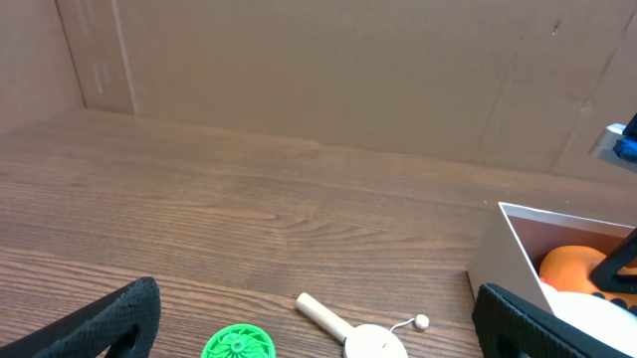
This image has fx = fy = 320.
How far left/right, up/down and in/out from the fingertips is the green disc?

5.5 centimeters left / 13.5 centimeters down / 8.7 centimeters forward

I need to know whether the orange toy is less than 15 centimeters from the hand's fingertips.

no

